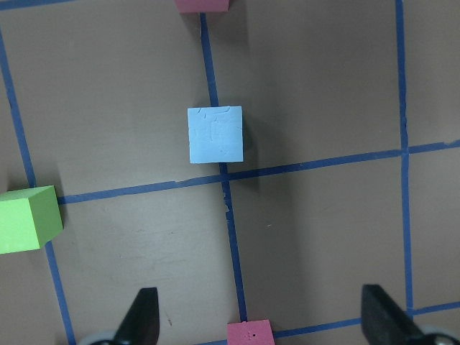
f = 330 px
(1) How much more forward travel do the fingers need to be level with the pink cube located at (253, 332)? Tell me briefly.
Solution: 27.2 cm more.
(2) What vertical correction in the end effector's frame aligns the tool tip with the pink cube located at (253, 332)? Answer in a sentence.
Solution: The gripper should go 18.7 cm down.
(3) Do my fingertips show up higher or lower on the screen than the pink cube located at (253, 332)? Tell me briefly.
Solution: The fingertips are higher in the picture.
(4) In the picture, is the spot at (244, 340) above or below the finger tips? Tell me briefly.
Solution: The spot at (244, 340) appears below the finger tips in the picture.
